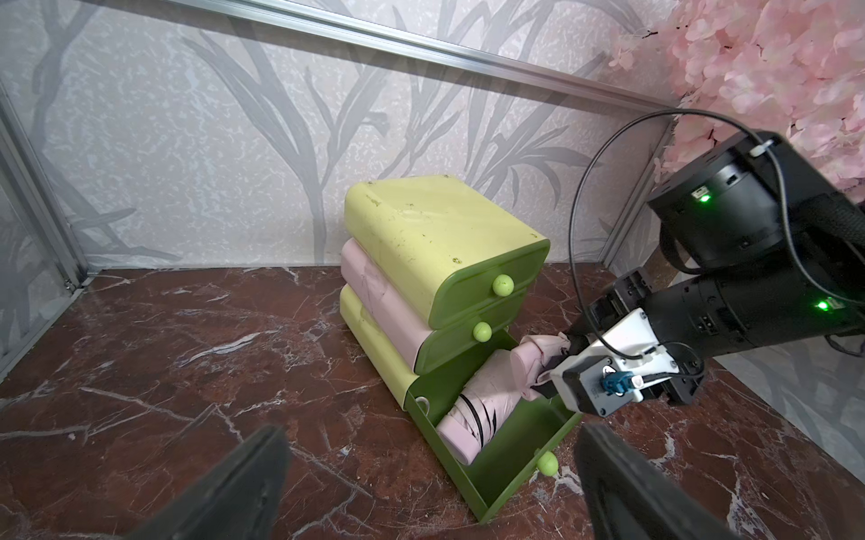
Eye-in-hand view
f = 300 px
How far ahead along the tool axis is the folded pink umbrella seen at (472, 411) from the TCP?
0.198 m
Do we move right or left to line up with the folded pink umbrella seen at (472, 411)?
right
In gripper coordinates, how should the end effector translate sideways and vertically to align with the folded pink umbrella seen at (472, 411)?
right by 0.052 m, down by 0.229 m
